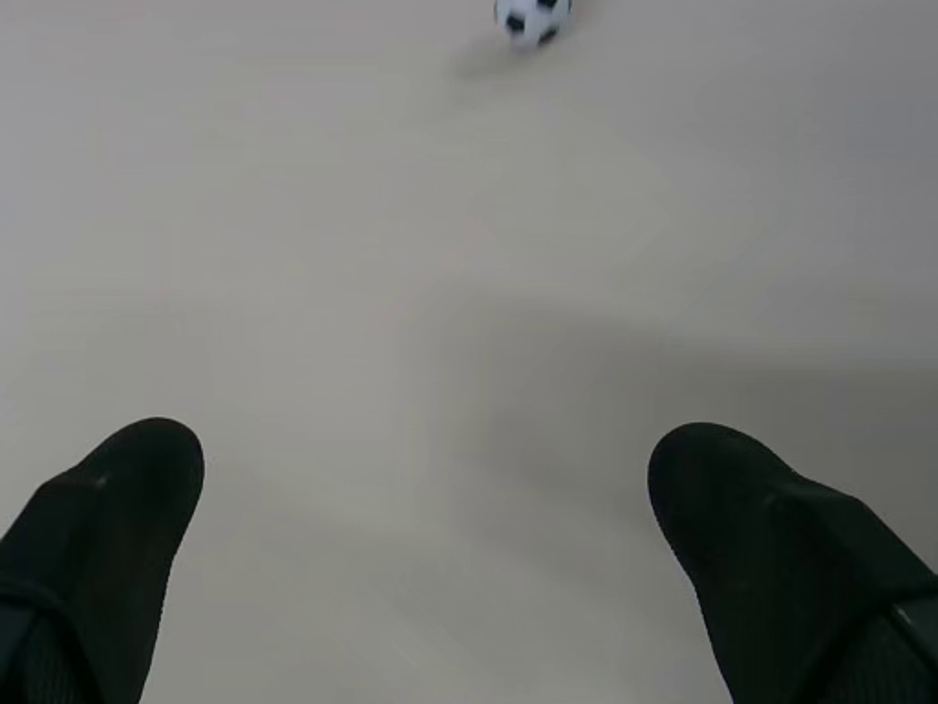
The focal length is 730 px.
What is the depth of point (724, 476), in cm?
8.7
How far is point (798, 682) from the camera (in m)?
0.069
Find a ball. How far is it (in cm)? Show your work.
Location: (534, 13)
Opposite edges: (496, 17), (569, 17)
Span in the image = 569 - 496 = 73 px
Real span: about 2.6 cm
Depth = focal length * real span / span in the image = 730 * 2.6 / 73 = 26.0 cm
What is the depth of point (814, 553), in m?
0.069
